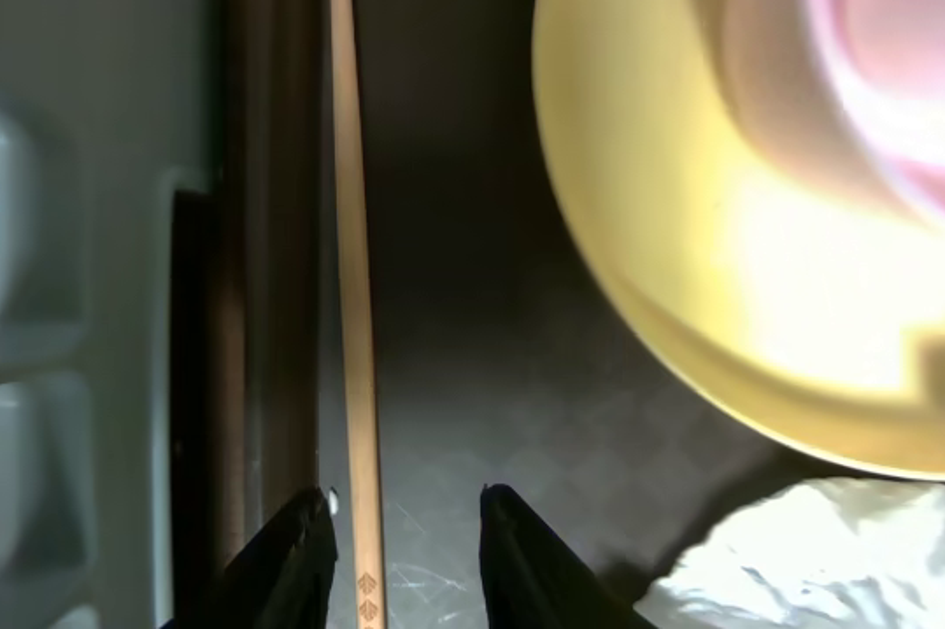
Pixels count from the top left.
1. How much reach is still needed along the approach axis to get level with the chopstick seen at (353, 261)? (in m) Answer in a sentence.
Projected onto the approach axis, the distance from the fingertips to the chopstick seen at (353, 261) comes to 0.064 meters.
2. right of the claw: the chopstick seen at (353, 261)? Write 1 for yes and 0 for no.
0
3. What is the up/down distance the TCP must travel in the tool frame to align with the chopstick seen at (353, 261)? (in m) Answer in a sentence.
The TCP, moving up or down in the tool frame to center on the chopstick seen at (353, 261), needs to go 0.021 meters up.
